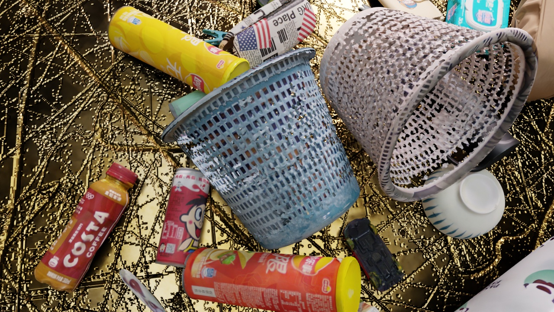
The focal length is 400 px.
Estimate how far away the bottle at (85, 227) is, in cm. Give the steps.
Edge pixels: (127, 168), (49, 285)
Physical size parallel to the image plane ~ 19.2 cm
Apparent size = sqrt((127 - 49)**2 + (285 - 168)**2) = 141 px
Distance = focal length * physical size / apparent size = 400 * 19.2 / 141 = 54.5 cm
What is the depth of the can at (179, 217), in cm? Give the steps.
Edge pixels: (195, 169), (174, 266)
Physical size parallel to the image plane ~ 13.8 cm
Apparent size = sqrt((195 - 174)**2 + (266 - 169)**2) = 99 px
Distance = focal length * physical size / apparent size = 400 * 13.8 / 99 = 55.8 cm
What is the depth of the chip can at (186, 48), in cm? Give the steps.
Edge pixels: (109, 22), (231, 79)
Physical size parallel to the image plane ~ 20.1 cm
Apparent size = sqrt((231 - 109)**2 + (79 - 22)**2) = 135 px
Distance = focal length * physical size / apparent size = 400 * 20.1 / 135 = 59.6 cm
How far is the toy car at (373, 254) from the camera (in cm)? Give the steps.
Edge pixels: (351, 221), (393, 285)
Physical size parallel to the image plane ~ 11.1 cm
Apparent size = sqrt((393 - 351)**2 + (285 - 221)**2) = 77 px
Distance = focal length * physical size / apparent size = 400 * 11.1 / 77 = 57.7 cm
